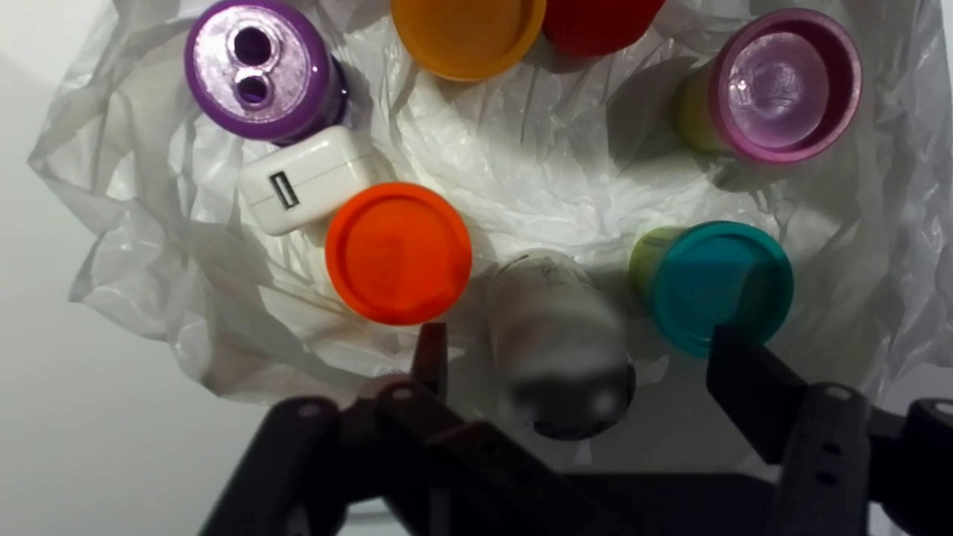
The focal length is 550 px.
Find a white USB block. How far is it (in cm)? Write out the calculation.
Location: (309, 178)
Edge pixels: (248, 208), (367, 154)
Apparent size = sqrt((367 - 248)^2 + (208 - 154)^2) = 131 px
Physical size ≈ 4.6 cm
Depth = focal length * physical size / apparent size = 550 * 4.6 / 131 = 19.3 cm
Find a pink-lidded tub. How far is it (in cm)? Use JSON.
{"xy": [785, 90], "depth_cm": 19.0}
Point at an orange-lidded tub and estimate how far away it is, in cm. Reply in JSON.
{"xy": [399, 253], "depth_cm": 19.4}
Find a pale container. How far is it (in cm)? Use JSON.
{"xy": [551, 320], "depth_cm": 17.0}
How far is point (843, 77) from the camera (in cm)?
18.6
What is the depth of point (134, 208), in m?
0.170
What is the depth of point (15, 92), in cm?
22.9
